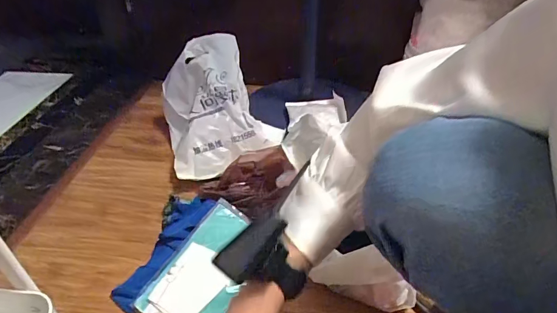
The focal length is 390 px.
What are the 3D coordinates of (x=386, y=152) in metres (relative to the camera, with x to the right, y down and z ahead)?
(0.075, -0.002, 0.281)

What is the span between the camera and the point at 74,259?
681 mm

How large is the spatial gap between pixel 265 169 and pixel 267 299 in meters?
0.417

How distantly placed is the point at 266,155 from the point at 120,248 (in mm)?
319

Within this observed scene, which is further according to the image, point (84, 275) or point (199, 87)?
point (199, 87)

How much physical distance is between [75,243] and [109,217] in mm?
77

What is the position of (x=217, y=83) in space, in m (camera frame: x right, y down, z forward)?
(-0.130, -0.155, 0.840)

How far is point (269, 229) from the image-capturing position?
34.2 cm

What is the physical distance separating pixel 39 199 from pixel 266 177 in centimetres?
48.5

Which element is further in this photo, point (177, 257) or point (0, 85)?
point (0, 85)

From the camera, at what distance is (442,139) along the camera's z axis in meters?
0.262

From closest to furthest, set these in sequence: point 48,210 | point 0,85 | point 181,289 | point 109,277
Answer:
point 181,289 < point 109,277 < point 48,210 < point 0,85

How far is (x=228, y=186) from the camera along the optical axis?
28.60 inches

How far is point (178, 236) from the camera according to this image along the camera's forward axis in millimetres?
657

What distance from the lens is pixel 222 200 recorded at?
0.682m

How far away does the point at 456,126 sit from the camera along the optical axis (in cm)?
26.7

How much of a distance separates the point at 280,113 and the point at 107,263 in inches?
24.24

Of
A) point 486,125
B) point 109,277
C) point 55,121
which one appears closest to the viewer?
point 486,125

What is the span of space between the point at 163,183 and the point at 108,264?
0.217m

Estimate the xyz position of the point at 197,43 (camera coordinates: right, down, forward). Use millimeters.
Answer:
(-185, -256, 900)

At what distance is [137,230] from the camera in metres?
0.740

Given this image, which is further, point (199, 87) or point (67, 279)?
point (199, 87)

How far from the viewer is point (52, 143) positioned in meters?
0.951
